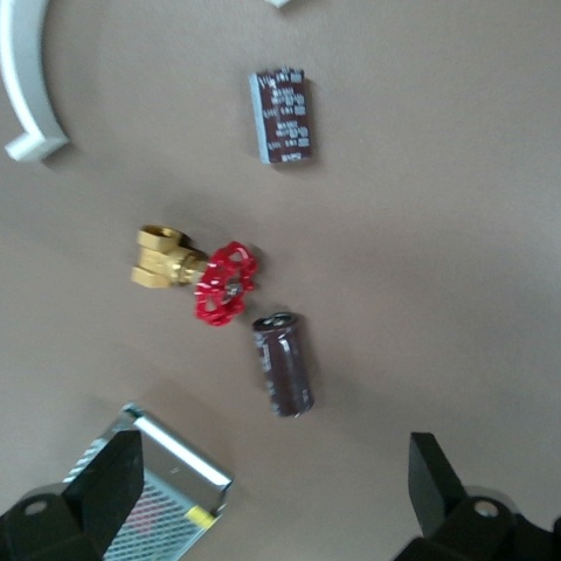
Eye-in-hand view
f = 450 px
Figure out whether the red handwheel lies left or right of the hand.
The red handwheel? left.
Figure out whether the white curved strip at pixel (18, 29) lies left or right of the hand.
The white curved strip at pixel (18, 29)? left.
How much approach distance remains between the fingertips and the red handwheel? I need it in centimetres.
Around 9.3 centimeters to go.
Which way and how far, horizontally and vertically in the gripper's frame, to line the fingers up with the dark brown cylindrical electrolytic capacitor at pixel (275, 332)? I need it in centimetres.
You'd move 0.7 centimeters left and 2.4 centimeters up.
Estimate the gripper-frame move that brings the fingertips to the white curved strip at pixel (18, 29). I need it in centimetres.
It's 14.7 centimeters left, 19.5 centimeters up and 10.1 centimeters forward.
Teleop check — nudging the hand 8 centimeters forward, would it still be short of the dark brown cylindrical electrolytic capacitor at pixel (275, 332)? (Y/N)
Y
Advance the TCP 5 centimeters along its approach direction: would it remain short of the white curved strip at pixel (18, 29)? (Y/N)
Y
